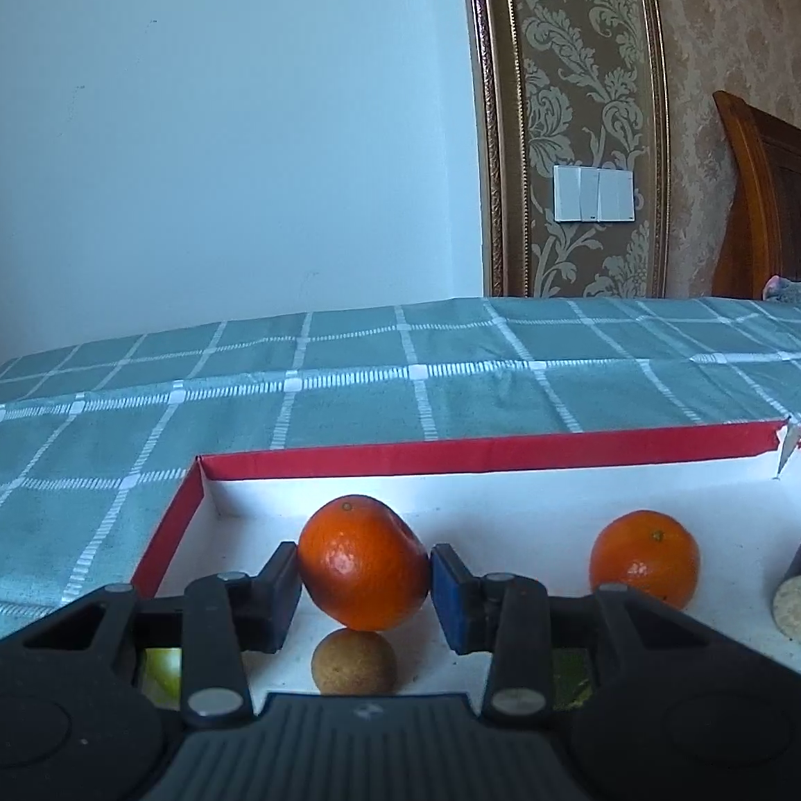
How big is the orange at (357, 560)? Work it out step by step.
Physical size ≈ 3.9 cm
Edges: (317, 510), (404, 618)
Size in the image = √((404 − 317)² + (618 − 510)²) = 139 px
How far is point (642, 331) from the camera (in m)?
0.424
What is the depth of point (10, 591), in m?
0.199
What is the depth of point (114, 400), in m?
0.371
